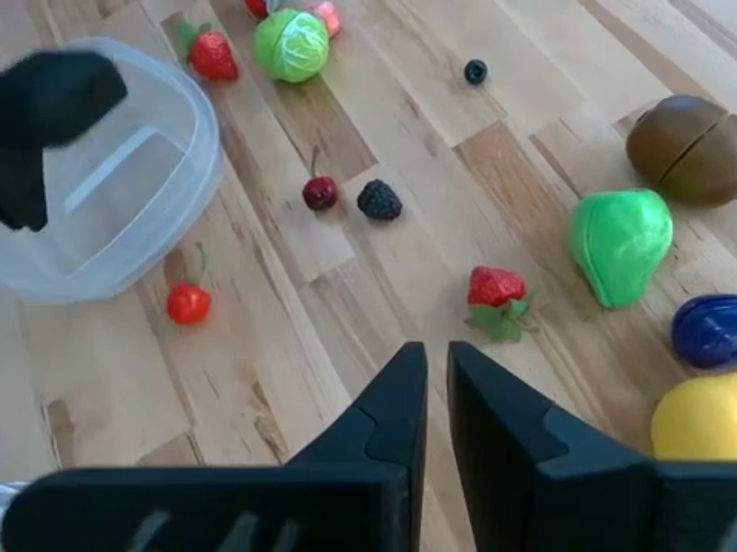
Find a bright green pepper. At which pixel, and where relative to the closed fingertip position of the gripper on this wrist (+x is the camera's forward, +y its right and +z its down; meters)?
(622, 243), offset (0.130, 0.109, -0.035)

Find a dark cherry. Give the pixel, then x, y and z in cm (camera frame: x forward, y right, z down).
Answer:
(320,193), at (31.5, -3.0, -5.1)

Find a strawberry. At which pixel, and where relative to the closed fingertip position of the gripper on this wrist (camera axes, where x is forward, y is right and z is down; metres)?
(496, 289), offset (0.149, 0.051, -0.012)

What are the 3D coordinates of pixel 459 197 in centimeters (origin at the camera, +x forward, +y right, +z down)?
(30.9, 5.7, -4.9)

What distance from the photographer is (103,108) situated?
233mm

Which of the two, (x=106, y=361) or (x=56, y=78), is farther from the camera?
(x=106, y=361)

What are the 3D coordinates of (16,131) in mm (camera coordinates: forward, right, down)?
(215, -148, -61)

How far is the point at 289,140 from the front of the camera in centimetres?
35.1

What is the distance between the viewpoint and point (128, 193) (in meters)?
0.365

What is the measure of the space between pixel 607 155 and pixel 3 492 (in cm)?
37.1

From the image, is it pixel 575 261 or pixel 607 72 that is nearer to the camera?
pixel 575 261

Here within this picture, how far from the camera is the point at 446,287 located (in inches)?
11.49

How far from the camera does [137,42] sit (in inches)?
16.48

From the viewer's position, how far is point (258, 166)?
34.9 centimetres

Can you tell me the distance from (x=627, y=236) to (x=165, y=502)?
0.816 feet

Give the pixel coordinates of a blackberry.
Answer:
[380,200]

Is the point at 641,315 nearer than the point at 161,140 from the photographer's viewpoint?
Yes

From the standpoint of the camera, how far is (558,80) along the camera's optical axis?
1.052ft

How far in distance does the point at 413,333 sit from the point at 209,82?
252 mm

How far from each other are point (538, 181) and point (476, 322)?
0.319 ft

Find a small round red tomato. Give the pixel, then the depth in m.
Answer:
[188,301], 0.308 m

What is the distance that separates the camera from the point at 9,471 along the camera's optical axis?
0.314m
